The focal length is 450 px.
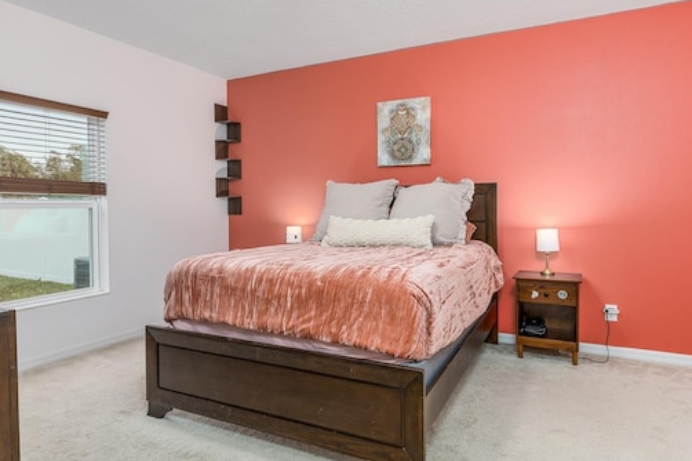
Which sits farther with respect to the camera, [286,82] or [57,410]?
[286,82]

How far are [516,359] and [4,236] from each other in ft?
11.9

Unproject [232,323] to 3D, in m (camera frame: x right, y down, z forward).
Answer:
(-0.54, 0.44, 2.16)

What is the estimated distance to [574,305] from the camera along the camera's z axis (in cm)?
302

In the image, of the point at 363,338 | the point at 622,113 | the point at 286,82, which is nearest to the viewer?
the point at 363,338

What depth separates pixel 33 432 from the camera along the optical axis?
7.29 feet

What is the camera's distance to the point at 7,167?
2.99 m

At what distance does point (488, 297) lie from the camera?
298 centimetres

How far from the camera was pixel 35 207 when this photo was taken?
3.22 meters

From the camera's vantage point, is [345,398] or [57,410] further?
[57,410]

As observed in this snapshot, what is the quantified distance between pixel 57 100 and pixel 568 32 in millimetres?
3773

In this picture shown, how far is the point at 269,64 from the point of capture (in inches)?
166

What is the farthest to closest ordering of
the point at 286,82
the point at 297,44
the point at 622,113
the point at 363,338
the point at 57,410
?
1. the point at 286,82
2. the point at 297,44
3. the point at 622,113
4. the point at 57,410
5. the point at 363,338

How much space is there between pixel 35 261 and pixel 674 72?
4650 millimetres

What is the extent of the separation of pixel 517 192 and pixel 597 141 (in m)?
0.65

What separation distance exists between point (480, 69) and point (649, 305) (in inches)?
83.9

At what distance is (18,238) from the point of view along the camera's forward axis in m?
3.14

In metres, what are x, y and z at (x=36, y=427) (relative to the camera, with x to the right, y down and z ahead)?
(-1.53, 0.97, 2.28)

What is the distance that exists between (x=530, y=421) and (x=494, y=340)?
1.32 metres

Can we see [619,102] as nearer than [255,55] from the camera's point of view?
Yes

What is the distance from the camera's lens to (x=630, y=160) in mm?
3109

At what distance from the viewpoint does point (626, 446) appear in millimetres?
2034

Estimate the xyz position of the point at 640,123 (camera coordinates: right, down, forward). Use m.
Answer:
(2.06, -0.75, 3.07)
